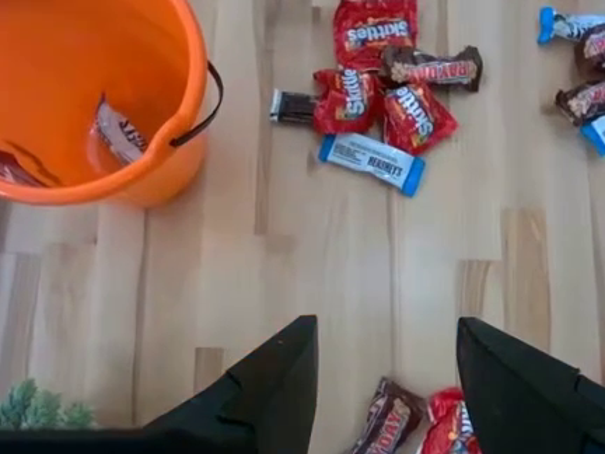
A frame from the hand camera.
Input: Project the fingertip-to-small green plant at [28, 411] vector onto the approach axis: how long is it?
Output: 13.9 cm
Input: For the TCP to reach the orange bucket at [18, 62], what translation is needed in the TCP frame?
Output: 24.1 cm left, then 7.6 cm up, then 24.3 cm forward
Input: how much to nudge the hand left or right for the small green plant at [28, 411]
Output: 21.5 cm left
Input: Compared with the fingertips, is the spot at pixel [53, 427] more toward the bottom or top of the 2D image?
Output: bottom
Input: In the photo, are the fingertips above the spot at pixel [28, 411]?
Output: yes
